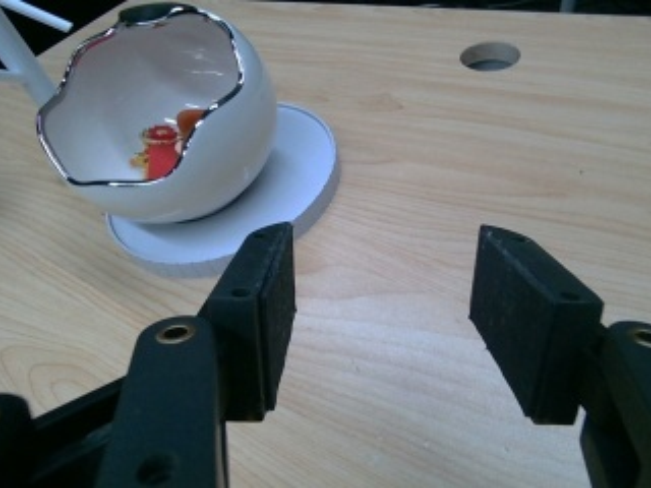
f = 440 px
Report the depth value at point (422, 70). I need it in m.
0.378 metres.
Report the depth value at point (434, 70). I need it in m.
0.374 metres.
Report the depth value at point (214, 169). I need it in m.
0.242 metres.
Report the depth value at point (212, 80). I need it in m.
0.306 metres.
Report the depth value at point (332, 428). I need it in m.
0.202 metres.
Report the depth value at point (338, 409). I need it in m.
0.207 metres.
